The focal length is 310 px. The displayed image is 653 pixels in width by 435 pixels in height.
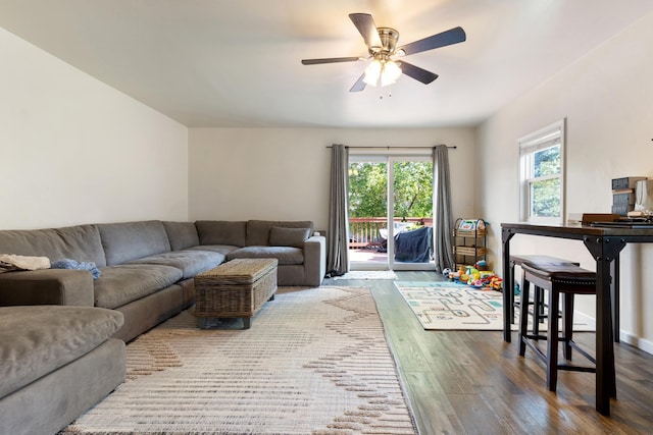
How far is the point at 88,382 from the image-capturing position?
1453 mm

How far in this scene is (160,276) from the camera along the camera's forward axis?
2648 millimetres

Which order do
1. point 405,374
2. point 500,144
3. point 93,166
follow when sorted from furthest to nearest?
point 500,144 > point 93,166 > point 405,374

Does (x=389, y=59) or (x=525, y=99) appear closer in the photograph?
(x=389, y=59)

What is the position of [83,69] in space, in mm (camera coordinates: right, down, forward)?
(-2377, -1445, 3043)

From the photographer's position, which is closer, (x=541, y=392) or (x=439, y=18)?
(x=541, y=392)

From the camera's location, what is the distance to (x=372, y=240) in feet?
17.7

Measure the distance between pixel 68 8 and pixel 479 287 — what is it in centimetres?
478

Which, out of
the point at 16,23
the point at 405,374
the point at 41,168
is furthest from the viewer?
the point at 41,168

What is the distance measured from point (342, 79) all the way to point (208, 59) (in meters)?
1.28

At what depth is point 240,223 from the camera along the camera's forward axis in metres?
4.81

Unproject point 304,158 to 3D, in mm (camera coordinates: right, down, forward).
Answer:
(-361, -975, 5133)

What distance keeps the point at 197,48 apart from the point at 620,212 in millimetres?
3427

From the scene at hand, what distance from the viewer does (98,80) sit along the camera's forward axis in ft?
10.8

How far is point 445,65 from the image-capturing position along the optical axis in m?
2.87

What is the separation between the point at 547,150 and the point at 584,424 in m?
2.95

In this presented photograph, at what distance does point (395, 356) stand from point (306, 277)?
2069 mm

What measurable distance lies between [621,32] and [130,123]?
487cm

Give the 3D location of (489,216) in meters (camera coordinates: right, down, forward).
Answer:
(2.44, -0.02, 4.68)

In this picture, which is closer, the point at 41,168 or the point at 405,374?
the point at 405,374

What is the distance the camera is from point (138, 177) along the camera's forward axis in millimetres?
3994

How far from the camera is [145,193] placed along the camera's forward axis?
13.6 ft

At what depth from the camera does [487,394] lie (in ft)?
5.47
